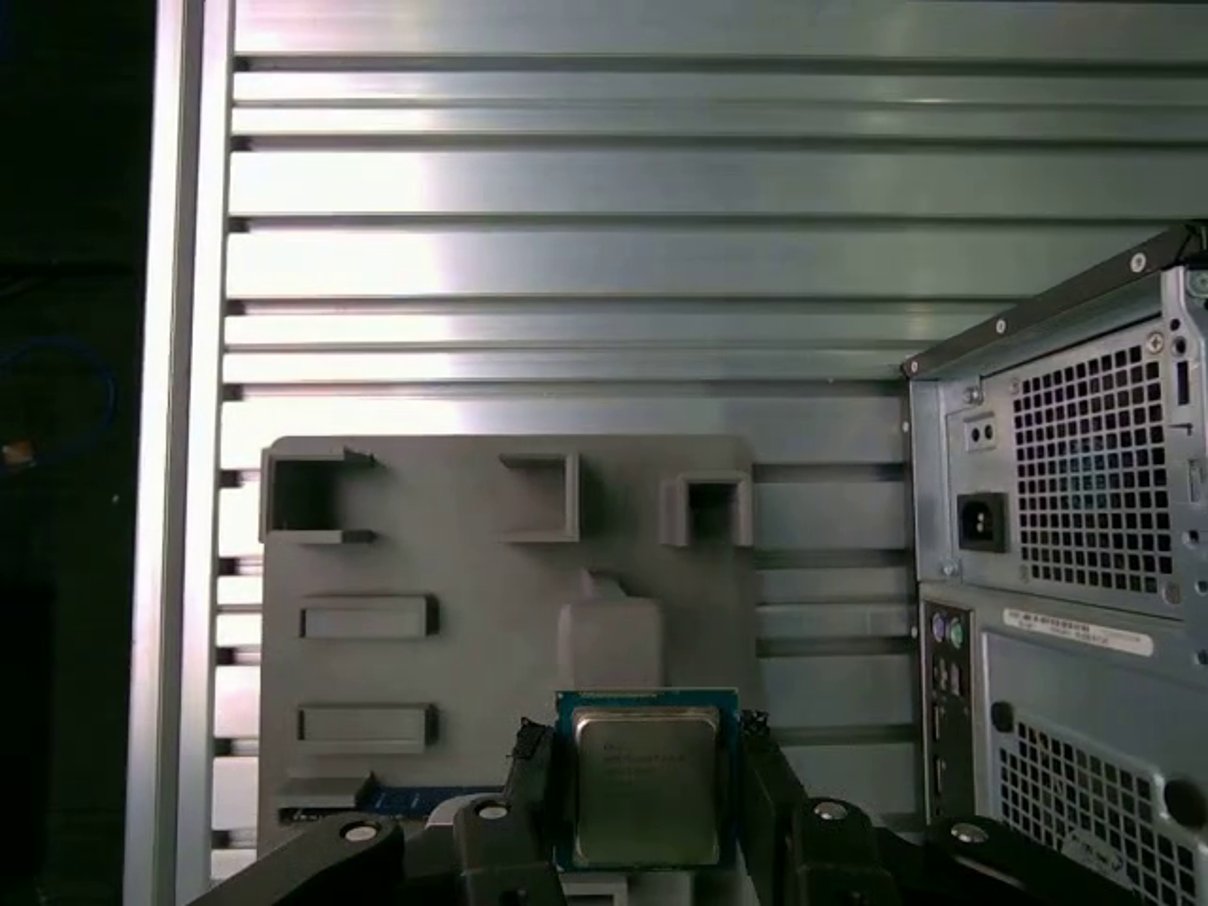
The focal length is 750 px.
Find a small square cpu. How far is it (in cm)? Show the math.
Position in the image: (655, 754)
Edge pixels: (648, 693), (650, 869)
Apparent size = √((650 − 648)² + (869 − 693)²) = 176 px
True size ≈ 3.4 cm
Depth = focal length × true size / apparent size = 750 × 3.4 / 176 = 14.5 cm
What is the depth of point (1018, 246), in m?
0.36
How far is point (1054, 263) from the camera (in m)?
0.36
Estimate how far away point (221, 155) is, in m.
0.35
